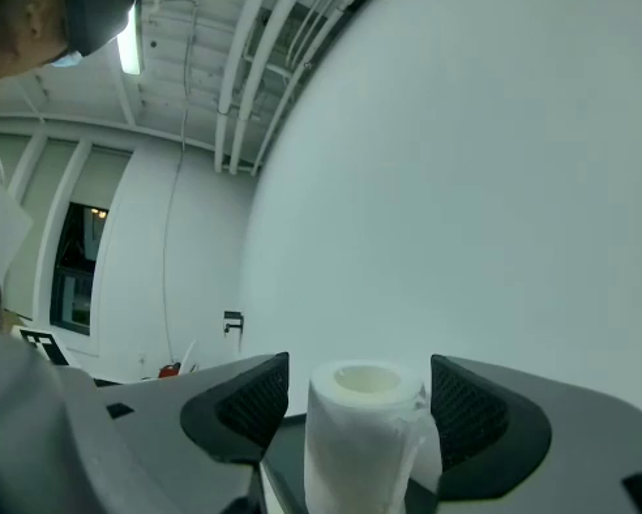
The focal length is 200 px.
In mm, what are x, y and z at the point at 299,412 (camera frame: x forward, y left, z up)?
(287, 47, -265)

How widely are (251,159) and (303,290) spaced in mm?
2147

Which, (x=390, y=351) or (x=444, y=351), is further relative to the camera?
(x=390, y=351)

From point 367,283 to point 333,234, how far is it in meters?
0.109

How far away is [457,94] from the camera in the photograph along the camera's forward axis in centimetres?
12.1

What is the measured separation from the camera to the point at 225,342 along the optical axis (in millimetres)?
1824

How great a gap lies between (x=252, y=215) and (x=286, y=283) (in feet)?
4.339

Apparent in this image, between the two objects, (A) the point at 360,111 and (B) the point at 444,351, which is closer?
(B) the point at 444,351

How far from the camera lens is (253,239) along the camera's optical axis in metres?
1.179

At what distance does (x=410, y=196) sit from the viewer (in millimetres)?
160

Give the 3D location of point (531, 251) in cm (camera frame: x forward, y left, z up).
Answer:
(6.9, -11.1, 0.4)

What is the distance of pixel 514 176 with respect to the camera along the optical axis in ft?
0.264

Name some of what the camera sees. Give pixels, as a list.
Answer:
- white toilet paper roll [358,446]

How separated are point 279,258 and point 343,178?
30.3cm

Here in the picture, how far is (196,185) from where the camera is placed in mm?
1962

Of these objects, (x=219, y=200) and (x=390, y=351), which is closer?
(x=390, y=351)

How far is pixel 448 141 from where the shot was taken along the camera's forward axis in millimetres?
129

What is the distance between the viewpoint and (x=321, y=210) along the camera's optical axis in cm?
33.2
